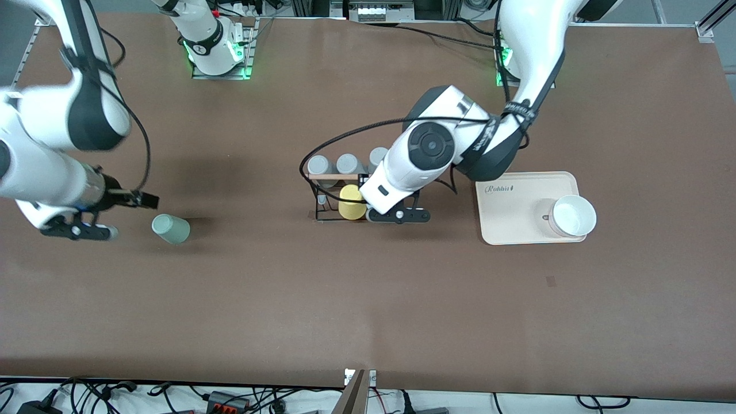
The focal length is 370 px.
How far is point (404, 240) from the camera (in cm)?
108.5
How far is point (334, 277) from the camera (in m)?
1.05
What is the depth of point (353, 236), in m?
1.09
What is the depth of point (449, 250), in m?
1.08
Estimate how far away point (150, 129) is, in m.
1.21
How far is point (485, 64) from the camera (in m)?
1.29
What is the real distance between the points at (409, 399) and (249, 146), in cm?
86.7
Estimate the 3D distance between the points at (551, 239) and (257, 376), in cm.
88.8
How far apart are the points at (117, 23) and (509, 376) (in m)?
1.71
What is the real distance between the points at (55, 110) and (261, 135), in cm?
64.9
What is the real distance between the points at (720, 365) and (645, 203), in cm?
45.7
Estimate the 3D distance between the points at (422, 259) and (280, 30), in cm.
94.2
